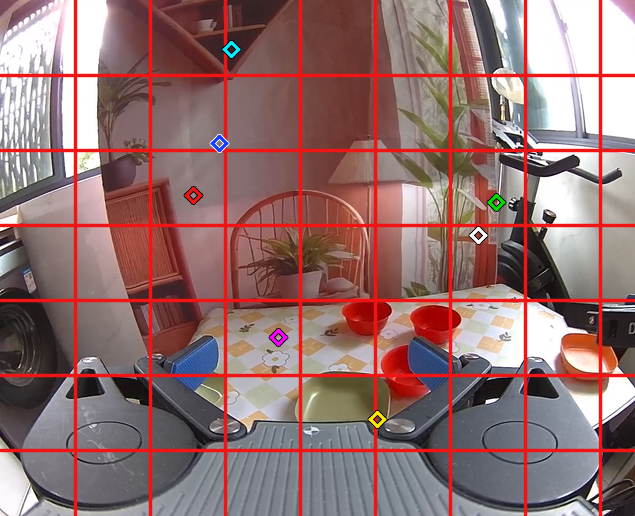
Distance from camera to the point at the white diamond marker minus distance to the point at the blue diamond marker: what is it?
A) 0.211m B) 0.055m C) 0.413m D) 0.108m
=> A) 0.211m
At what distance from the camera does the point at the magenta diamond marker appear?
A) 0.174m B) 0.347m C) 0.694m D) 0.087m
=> C) 0.694m
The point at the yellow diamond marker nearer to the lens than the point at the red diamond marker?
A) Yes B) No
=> A) Yes
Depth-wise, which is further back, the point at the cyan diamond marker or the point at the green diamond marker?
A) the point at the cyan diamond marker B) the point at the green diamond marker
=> B) the point at the green diamond marker
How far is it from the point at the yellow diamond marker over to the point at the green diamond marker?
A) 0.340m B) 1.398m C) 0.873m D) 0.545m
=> C) 0.873m
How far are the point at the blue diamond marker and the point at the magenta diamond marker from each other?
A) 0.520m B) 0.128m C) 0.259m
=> A) 0.520m
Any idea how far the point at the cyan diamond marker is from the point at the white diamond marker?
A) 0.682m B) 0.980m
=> B) 0.980m
